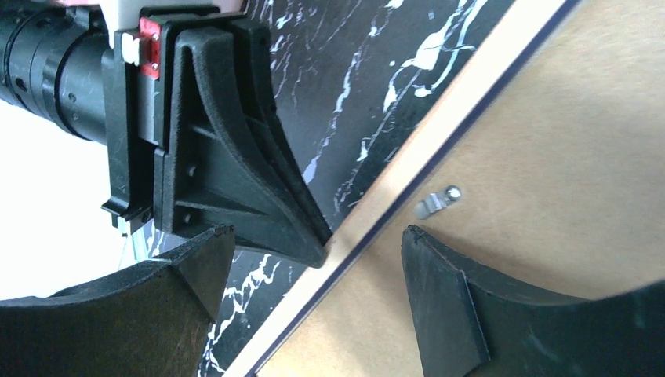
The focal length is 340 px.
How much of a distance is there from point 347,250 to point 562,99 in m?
0.111

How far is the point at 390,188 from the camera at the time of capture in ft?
0.517

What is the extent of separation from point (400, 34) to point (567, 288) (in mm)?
142

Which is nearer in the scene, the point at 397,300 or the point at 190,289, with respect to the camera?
the point at 190,289

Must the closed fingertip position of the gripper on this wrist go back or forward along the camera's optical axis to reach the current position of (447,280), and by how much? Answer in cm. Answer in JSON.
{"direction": "back", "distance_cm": 5.7}

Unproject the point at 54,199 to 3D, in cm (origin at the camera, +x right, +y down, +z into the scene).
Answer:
(-46.2, 1.2, 55.7)

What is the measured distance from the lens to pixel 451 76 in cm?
15.6

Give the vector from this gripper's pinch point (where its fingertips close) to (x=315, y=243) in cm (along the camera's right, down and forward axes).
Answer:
(-0.1, 0.9, 2.4)

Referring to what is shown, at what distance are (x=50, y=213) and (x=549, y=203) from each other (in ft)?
2.347

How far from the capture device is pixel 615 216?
0.333ft

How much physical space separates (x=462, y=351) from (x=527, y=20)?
0.116 m

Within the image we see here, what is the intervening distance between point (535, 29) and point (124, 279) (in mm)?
152

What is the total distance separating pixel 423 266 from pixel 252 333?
0.666 ft

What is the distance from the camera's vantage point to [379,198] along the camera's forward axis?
161mm

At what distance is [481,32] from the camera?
0.480 ft

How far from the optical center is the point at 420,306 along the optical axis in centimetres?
11.8

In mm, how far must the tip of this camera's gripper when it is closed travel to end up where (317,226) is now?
29

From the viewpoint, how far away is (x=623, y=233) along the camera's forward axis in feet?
0.328

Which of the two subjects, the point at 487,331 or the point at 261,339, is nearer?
the point at 487,331

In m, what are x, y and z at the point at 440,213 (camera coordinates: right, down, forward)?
(0.046, 0.009, 0.145)

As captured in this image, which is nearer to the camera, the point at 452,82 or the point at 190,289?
the point at 190,289

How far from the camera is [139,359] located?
0.076m

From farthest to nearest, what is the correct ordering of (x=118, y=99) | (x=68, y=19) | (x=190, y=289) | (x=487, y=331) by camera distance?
(x=68, y=19), (x=118, y=99), (x=190, y=289), (x=487, y=331)

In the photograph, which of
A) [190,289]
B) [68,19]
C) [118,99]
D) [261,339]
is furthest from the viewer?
[261,339]

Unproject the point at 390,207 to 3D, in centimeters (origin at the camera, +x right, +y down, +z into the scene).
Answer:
(2.7, 0.7, 16.0)

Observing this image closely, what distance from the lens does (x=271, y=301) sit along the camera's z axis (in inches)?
10.02

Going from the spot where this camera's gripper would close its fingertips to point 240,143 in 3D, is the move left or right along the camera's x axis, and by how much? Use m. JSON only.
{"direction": "left", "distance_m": 0.031}
